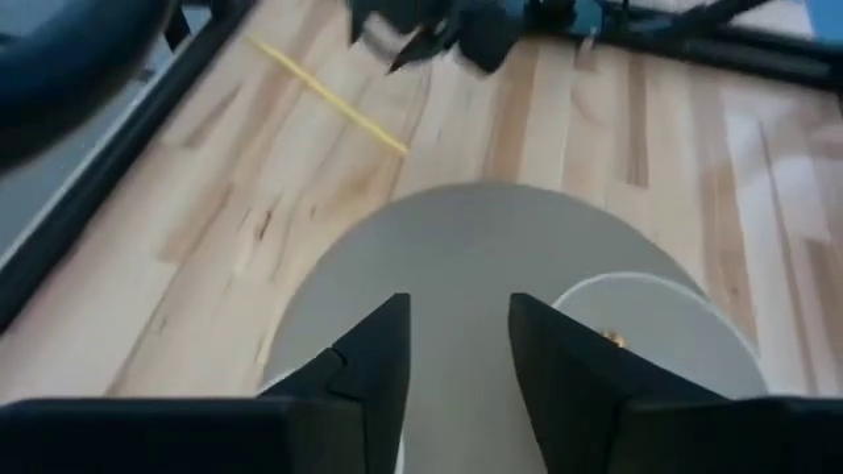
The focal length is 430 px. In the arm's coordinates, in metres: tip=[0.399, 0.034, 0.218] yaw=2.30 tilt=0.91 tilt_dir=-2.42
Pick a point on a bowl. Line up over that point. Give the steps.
Bowl: at (659, 328)
Going straight down, the gripper lands at: (435, 440)
Gap right in the image ≈ 0.158 m
Gap up in the image ≈ 0.068 m
Image right, in the arm's axes = (cos(yaw), sin(yaw)) = (cos(2.30), sin(2.30)) = (-0.666, 0.746)
Image up, in the arm's axes = (-sin(yaw), cos(yaw)) = (-0.746, -0.666)
Move = gap right · image right + gap up · image up = 0.158 · (-0.666, 0.746) + 0.068 · (-0.746, -0.666) = (-0.156, 0.073) m
Goal = tip + move = (0.399, 0.034) + (-0.156, 0.073) = (0.243, 0.107) m
Distance to move = √((-0.156)² + 0.073²) = 0.172 m
Lined up before the move (within 0.02 m)? 0.172 ≥ 0.02, so no
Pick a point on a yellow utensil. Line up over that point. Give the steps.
Yellow utensil: at (327, 94)
Going straight down, the gripper lands at: (435, 440)
Gap right in the image ≈ -0.116 m
Gap up in the image ≈ 0.343 m
Image right, in the arm's axes = (cos(yaw), sin(yaw)) = (cos(2.30), sin(2.30)) = (-0.666, 0.746)
Image up, in the arm's axes = (-sin(yaw), cos(yaw)) = (-0.746, -0.666)
Move = gap right · image right + gap up · image up = -0.116 · (-0.666, 0.746) + 0.343 · (-0.746, -0.666) = (-0.179, -0.315) m
Goal = tip + move = (0.399, 0.034) + (-0.179, -0.315) = (0.220, -0.281) m
Distance to move = √((-0.179)² + (-0.315)²) = 0.362 m
Lined up before the move (within 0.02 m)? 0.362 ≥ 0.02, so no
